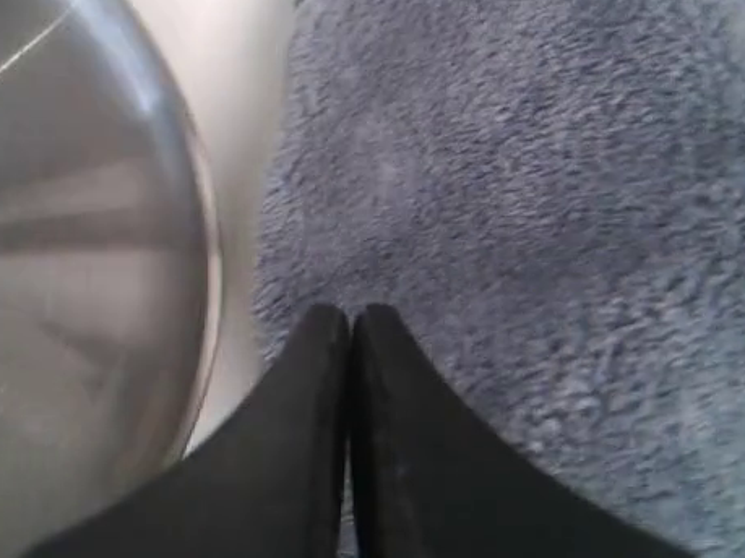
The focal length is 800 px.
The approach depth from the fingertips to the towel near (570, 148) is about 64 mm.
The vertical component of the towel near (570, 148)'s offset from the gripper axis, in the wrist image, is 20 mm up.
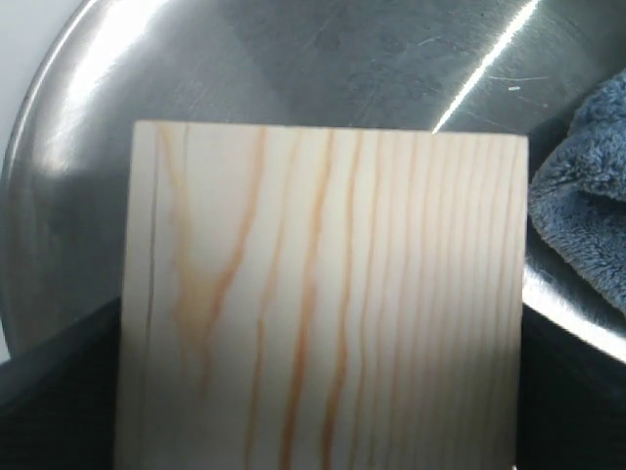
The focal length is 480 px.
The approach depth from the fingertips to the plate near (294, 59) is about 94 mm.
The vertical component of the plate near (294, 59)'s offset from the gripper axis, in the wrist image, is 65 mm up.
